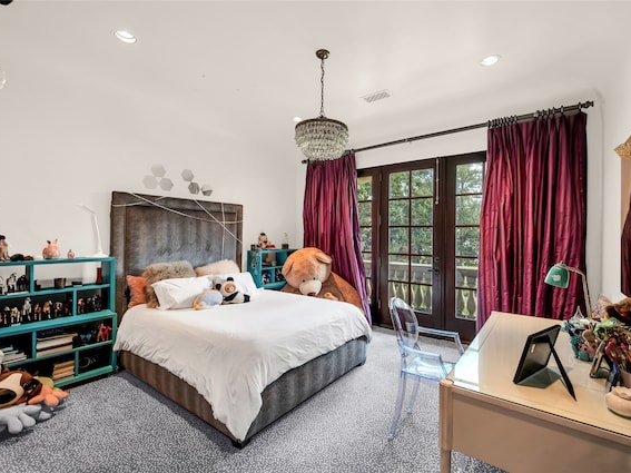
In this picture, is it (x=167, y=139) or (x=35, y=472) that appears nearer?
(x=35, y=472)

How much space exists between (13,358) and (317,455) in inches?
91.2

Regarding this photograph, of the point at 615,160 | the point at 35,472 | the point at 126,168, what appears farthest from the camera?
the point at 126,168

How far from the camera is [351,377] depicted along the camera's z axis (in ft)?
8.93

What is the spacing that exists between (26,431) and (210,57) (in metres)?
2.81

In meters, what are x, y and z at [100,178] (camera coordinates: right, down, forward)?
(-1.99, -0.54, 3.01)

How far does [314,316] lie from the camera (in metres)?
2.54

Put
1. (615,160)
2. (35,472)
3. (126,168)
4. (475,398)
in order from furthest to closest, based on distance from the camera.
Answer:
(126,168)
(615,160)
(35,472)
(475,398)

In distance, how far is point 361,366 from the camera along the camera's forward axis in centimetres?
295

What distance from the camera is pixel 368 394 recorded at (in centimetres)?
244

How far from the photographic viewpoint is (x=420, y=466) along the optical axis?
1.67 metres

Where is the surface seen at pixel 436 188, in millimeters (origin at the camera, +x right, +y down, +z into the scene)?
(1421, -557, 3553)

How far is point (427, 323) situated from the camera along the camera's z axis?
145 inches

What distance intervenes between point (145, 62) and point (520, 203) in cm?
353

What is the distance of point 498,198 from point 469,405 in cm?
247

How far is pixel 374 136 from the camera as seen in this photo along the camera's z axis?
13.3 feet

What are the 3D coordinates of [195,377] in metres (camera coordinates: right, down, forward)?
(-0.77, 0.92, 2.07)

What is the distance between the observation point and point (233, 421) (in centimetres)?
180

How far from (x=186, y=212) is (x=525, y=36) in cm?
341

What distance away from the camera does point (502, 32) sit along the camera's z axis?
2017 millimetres

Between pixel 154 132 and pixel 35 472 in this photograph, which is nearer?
pixel 35 472

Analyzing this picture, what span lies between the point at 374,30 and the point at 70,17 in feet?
6.48
